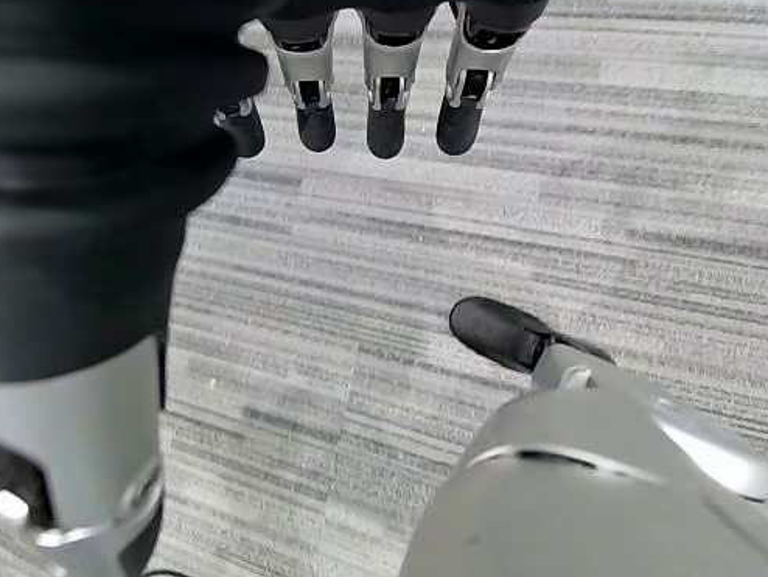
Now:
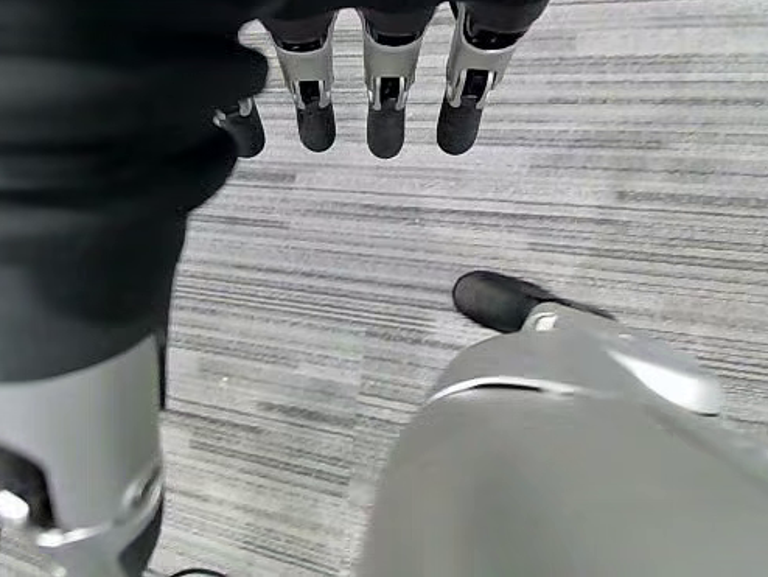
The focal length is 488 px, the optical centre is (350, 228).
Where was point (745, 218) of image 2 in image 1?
[755, 268]
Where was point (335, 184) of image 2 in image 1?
[340, 193]
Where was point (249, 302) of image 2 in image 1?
[244, 305]
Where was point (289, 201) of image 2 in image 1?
[293, 206]
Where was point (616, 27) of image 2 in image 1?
[642, 59]
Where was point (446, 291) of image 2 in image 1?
[444, 314]
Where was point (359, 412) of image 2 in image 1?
[345, 429]
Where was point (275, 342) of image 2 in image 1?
[266, 349]
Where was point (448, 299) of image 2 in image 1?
[444, 322]
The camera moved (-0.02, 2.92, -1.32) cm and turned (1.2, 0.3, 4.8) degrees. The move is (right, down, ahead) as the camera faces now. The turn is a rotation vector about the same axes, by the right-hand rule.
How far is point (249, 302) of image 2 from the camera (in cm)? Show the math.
In image 1: (244, 305)
Lens distortion: small
Corrected for the turn = (244, 305) rotated by (-1.2, -0.3, -4.8) degrees = (248, 324)
Disparity in y = 324 - 302 = 22 px
Pixels from centre = 324 - 228 = 96 px
Depth = (focal length · move down - pixels from centre · move ahead) / disparity = (488 · 2.92 - 96 · (-1.32)) / 22 = (1424.96 - (-126.72)) / 22 = 1551.68 / 22 = 70.5 cm
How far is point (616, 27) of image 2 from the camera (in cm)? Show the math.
In image 1: (642, 59)
Lens distortion: small
Corrected for the turn = (642, 59) rotated by (-1.2, -0.3, -4.8) degrees = (622, 47)
Disparity in y = 47 - 27 = 20 px
Pixels from centre = 47 - 228 = -181 px
Depth = (focal length · move down - pixels from centre · move ahead) / disparity = (488 · 2.92 - (-181) · (-1.32)) / 20 = (1424.96 - 238.92) / 20 = 1186.04 / 20 = 59.3 cm
